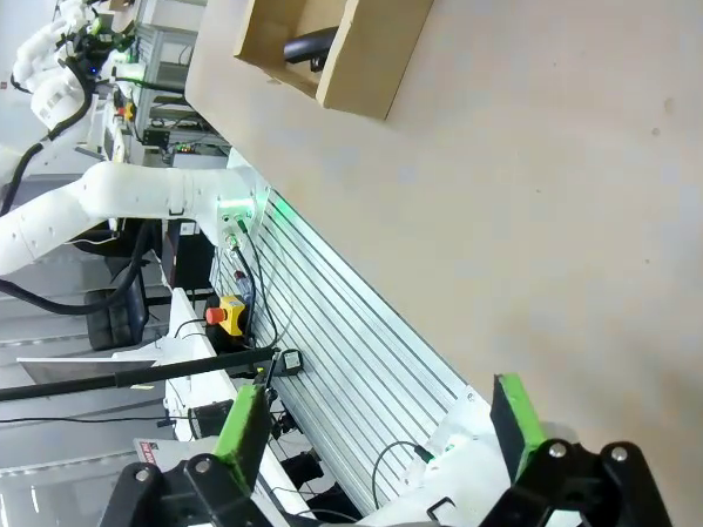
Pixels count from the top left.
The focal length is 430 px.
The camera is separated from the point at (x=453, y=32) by 352 millimetres.
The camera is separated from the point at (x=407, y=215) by 418 millimetres.
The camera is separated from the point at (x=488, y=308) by 352 millimetres.
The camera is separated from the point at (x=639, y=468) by 77 millimetres.
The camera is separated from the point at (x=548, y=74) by 288 millimetres.
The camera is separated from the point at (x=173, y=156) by 2317 millimetres.
